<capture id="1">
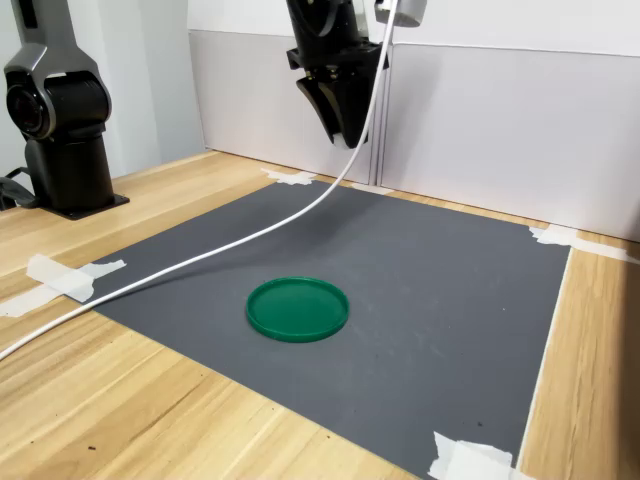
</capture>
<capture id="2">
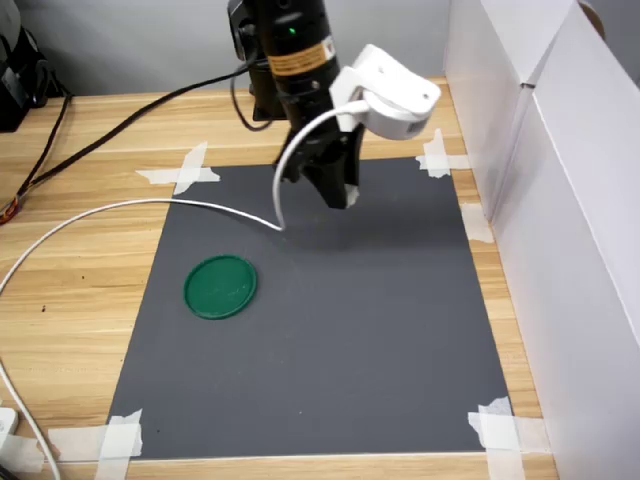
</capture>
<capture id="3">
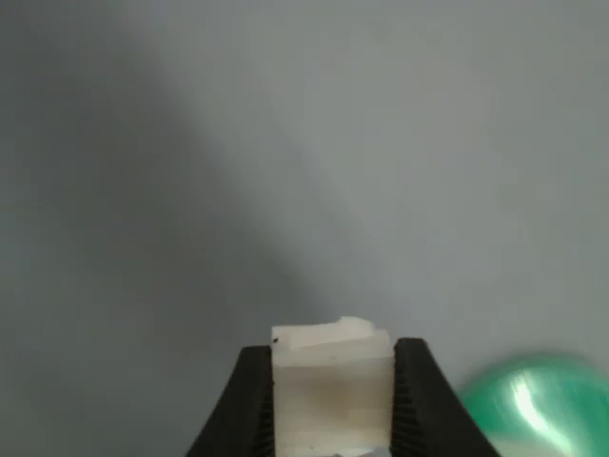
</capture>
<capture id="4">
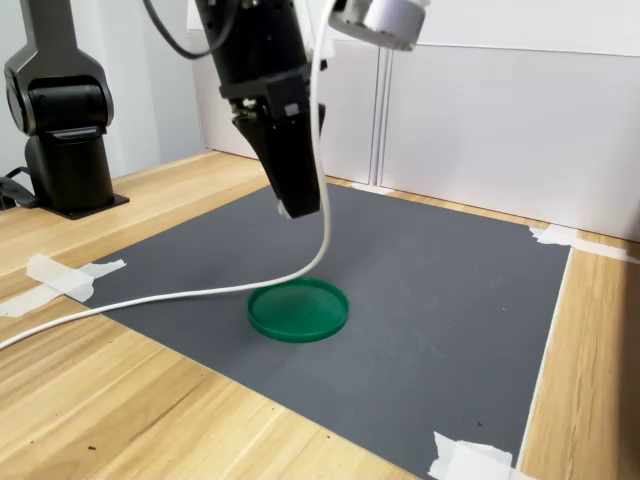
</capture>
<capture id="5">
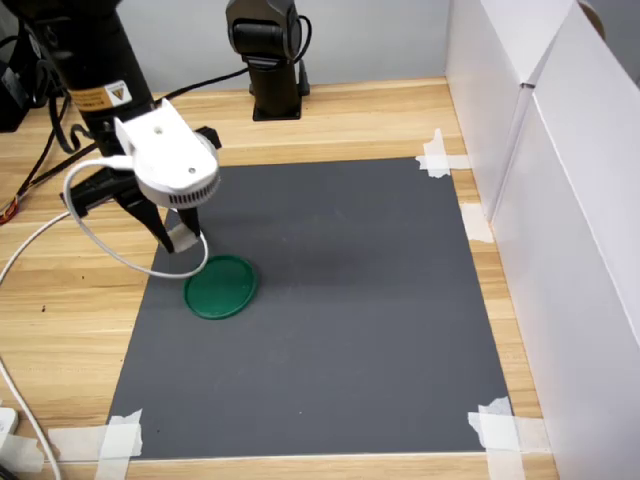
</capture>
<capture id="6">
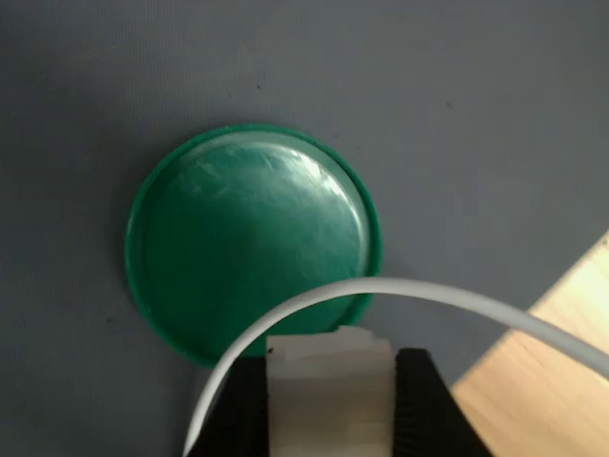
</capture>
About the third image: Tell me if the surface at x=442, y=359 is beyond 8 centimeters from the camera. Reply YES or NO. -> YES
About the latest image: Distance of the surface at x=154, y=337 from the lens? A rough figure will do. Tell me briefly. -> 17 centimeters.
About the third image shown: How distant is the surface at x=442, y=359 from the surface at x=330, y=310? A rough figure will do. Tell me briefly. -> Best guess: 12 centimeters.
